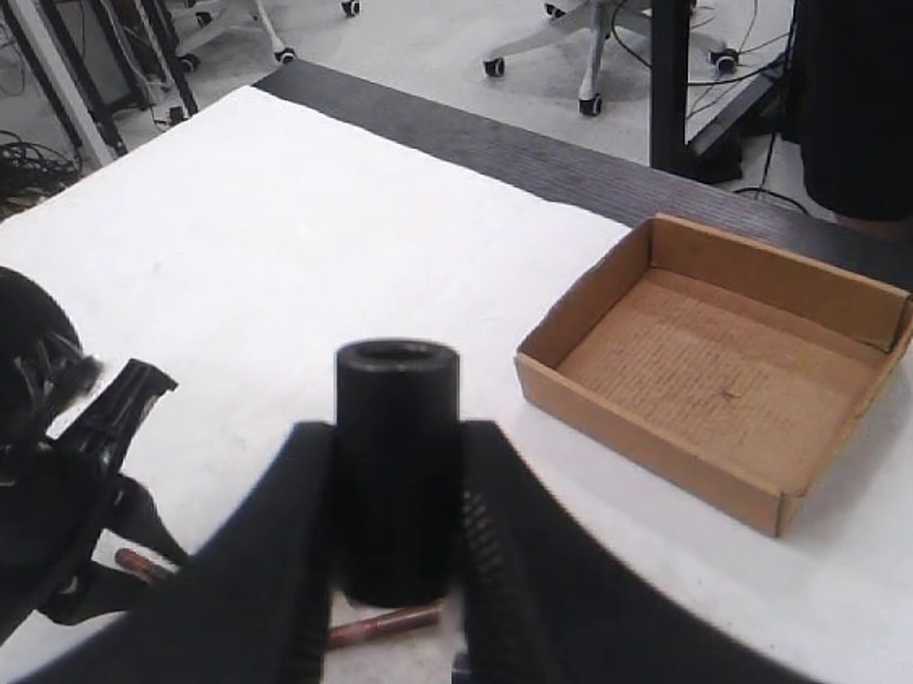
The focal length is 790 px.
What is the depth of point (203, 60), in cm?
274.5
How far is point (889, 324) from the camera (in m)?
0.45
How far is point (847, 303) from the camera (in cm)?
45.8
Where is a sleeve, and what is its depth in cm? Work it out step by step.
Pixel: (395, 443)
Endpoints: (395, 338), (395, 608)
Size in pixels = 608 − 338 = 270 px
Real size ≈ 3.6 cm
Distance = focal length × real size ÷ size in pixels = 790 × 3.6 ÷ 270 = 10.5 cm
